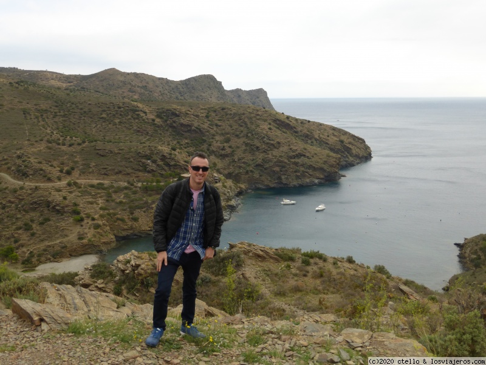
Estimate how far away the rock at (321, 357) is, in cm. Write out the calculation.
Edges: (314, 357), (328, 357)
Physical span ≈ 19.8 cm
Span in pixels = 328 - 314 = 14 px
Focal length ≈ 330 px
Depth = focal length · physical span / span in pixels = 330 · 19.8 / 14 = 466.7 cm
